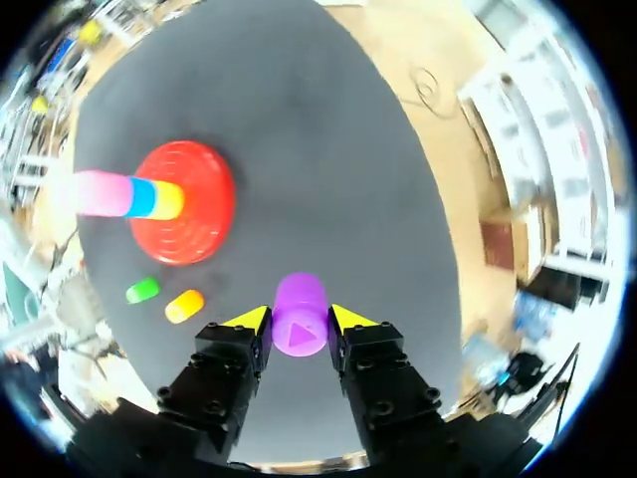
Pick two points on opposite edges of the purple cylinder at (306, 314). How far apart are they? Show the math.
True size ≈ 2.9 cm
Edge pixels: (272, 313), (326, 315)
Size in pixels = √((326 - 272)² + (315 - 313)²) = 54 px
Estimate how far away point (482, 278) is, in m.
1.048
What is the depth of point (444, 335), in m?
0.266
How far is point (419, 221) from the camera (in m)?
0.252
